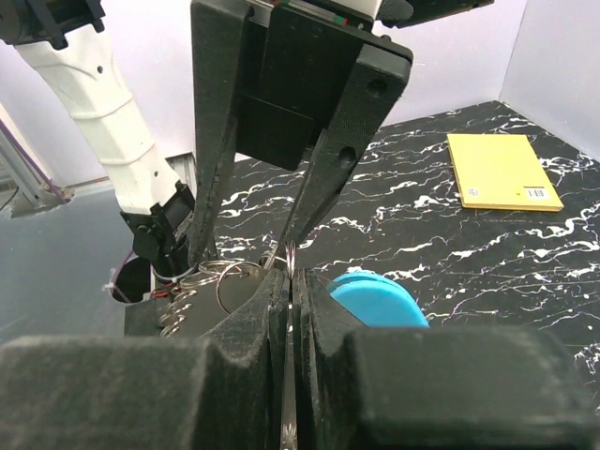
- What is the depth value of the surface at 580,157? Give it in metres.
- 0.677 metres
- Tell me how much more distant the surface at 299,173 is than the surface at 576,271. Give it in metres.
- 0.214 metres
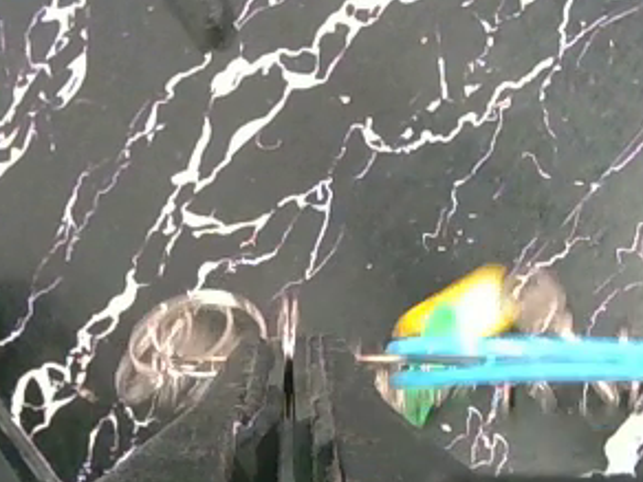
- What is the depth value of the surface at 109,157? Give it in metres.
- 0.400 metres
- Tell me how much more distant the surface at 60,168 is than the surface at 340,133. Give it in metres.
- 0.058 metres
